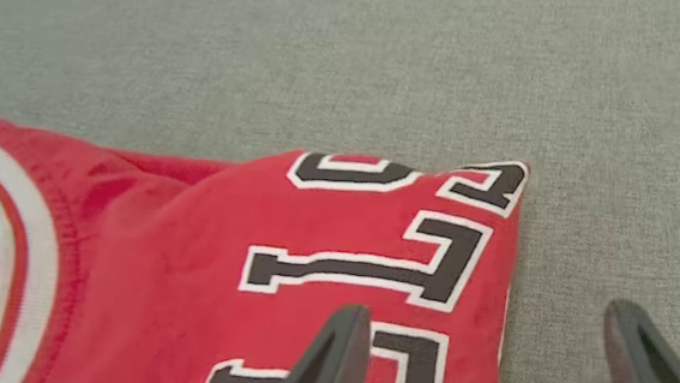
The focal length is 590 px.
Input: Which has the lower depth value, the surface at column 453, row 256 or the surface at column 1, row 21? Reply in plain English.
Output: In this photo, of the surface at column 453, row 256 and the surface at column 1, row 21, the one closer to the camera is the surface at column 453, row 256.
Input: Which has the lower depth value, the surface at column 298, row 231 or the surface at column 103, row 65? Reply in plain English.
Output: In this photo, of the surface at column 298, row 231 and the surface at column 103, row 65, the one closer to the camera is the surface at column 298, row 231.
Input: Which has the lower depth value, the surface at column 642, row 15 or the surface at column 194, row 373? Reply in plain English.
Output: In this photo, of the surface at column 642, row 15 and the surface at column 194, row 373, the one closer to the camera is the surface at column 194, row 373.
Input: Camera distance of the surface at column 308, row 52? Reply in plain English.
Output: The photo places the surface at column 308, row 52 at a depth of 0.291 m.
